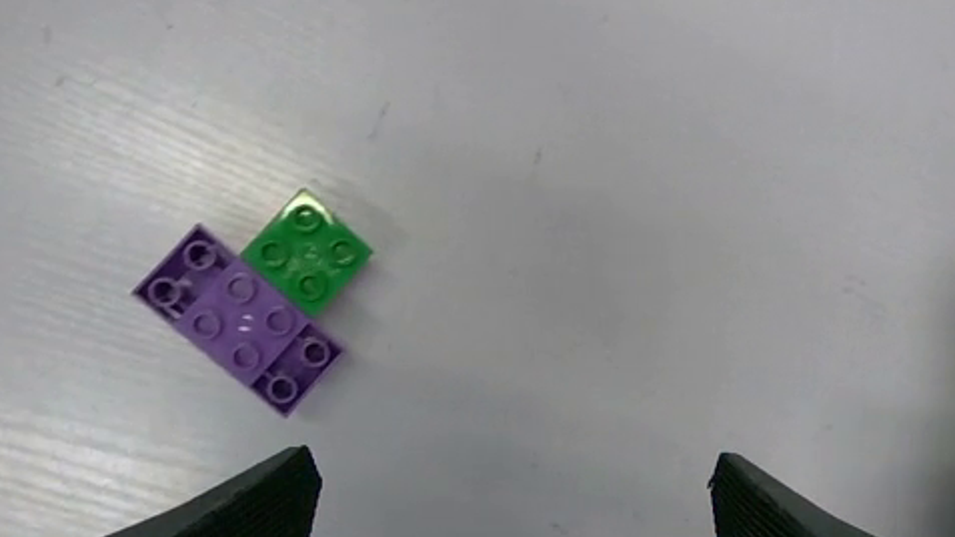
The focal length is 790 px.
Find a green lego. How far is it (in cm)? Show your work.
Location: (307, 251)
Edge pixels: (271, 220), (342, 285)
Apparent size = sqrt((342 - 271)**2 + (285 - 220)**2) = 96 px
Physical size ~ 3.1 cm
Distance = focal length * physical size / apparent size = 790 * 3.1 / 96 = 25.5 cm
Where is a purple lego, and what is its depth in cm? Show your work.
Location: (205, 291)
Edge pixels: (166, 258), (313, 382)
Apparent size = sqrt((313 - 166)**2 + (382 - 258)**2) = 192 px
Physical size ~ 6.2 cm
Distance = focal length * physical size / apparent size = 790 * 6.2 / 192 = 25.5 cm
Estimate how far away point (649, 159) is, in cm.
33.7
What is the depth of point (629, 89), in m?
0.331
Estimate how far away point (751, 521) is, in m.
0.123
